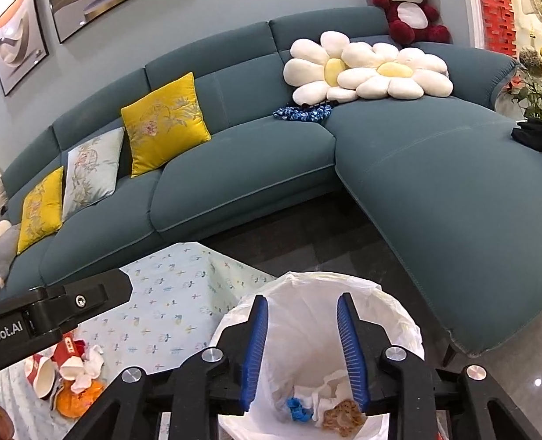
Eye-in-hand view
> Give me the range from the camera to the surface at (313, 167).
(A) 88.4 centimeters (B) 41.4 centimeters
(A) 88.4 centimeters
> Range to the surface at (404, 112)?
(A) 48.7 centimeters (B) 29.4 centimeters (C) 80.8 centimeters
(C) 80.8 centimeters
> What depth would a depth sensor at the camera report for the surface at (404, 200)?
(A) 53.0 centimeters (B) 171.3 centimeters (C) 307.9 centimeters (D) 95.2 centimeters
(A) 53.0 centimeters
> So how far away from us is the surface at (105, 61) in this picture?
(A) 70.6 centimeters (B) 195.3 centimeters (C) 117.4 centimeters
(C) 117.4 centimeters
> The surface at (323, 316) or the surface at (319, 71): which one is farther away from the camera?
(A) the surface at (319, 71) (B) the surface at (323, 316)
(A) the surface at (319, 71)
> Estimate the camera's range to the surface at (334, 11).
(A) 64.4 centimeters (B) 117.0 centimeters (C) 35.4 centimeters
(B) 117.0 centimeters
